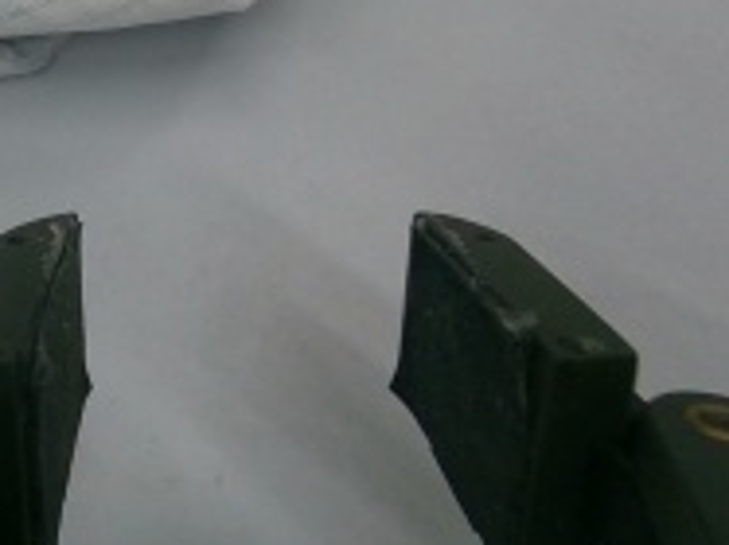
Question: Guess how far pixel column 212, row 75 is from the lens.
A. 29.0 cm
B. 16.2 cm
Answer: B

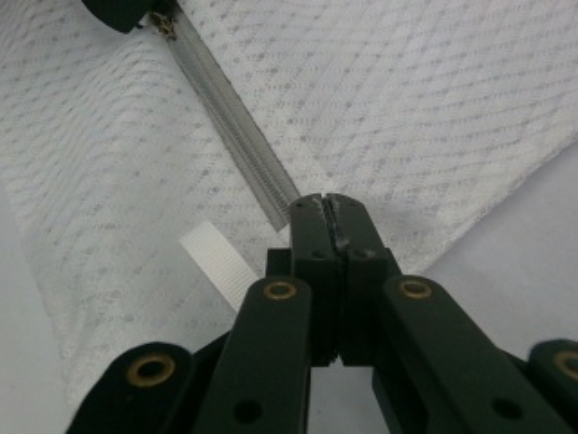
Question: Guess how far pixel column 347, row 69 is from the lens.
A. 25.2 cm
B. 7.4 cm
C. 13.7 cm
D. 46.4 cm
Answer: C

